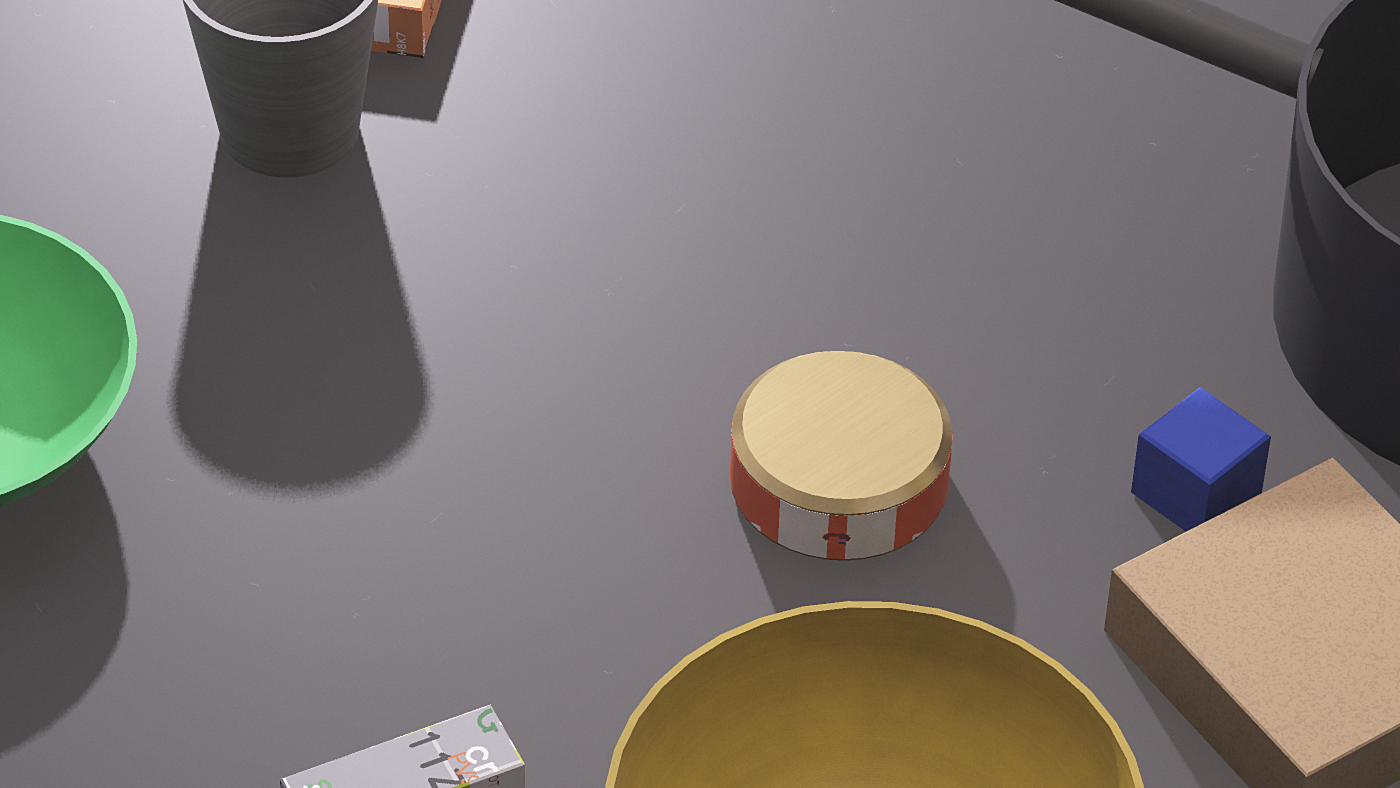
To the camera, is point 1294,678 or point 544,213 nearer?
point 1294,678

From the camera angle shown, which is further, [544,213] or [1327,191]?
[544,213]

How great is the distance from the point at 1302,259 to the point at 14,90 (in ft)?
1.792

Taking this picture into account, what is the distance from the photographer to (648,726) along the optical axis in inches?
64.68

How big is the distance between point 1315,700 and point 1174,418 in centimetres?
14.6

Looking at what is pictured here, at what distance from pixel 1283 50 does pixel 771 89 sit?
0.246 metres

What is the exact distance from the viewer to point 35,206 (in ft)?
6.228

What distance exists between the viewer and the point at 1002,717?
167.7 cm

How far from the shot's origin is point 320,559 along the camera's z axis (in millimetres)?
1772

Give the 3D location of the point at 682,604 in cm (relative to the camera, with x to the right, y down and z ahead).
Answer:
(-0.7, 8.0, 176.0)

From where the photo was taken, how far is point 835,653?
5.518ft

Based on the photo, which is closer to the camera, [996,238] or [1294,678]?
[1294,678]

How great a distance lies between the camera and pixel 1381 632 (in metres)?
1.709

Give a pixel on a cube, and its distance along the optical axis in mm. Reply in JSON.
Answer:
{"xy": [1199, 461], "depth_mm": 1767}

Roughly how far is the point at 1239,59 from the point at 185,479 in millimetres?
442

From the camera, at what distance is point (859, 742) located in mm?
1691

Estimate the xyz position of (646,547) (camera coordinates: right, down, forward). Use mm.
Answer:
(-21, 59, 1779)

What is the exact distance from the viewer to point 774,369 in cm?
179.6
